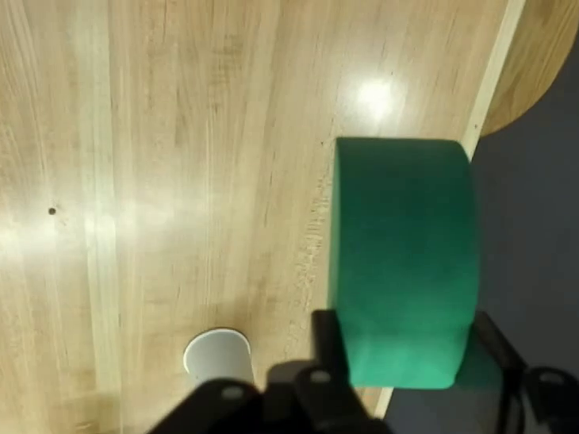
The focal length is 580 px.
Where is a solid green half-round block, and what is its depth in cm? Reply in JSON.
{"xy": [404, 251], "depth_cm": 16.0}
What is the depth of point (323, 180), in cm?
60.0
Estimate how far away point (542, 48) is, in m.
0.968
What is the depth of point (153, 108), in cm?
50.1
